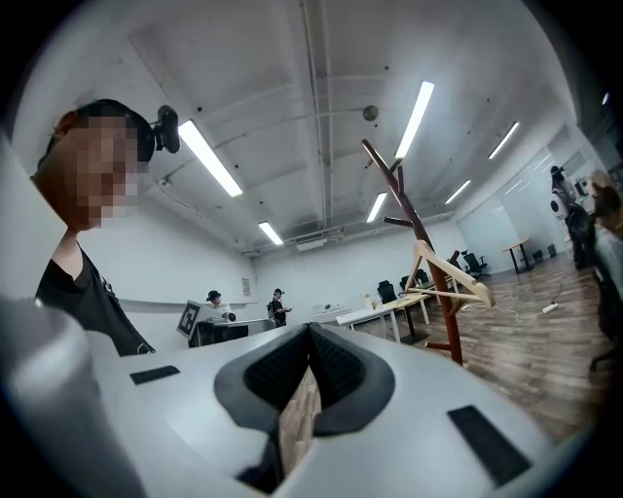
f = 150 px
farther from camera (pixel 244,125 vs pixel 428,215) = Pixel 428,215
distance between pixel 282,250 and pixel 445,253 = 19.3 ft
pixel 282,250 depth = 16.4 ft
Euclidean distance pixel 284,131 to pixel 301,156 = 1.7 ft
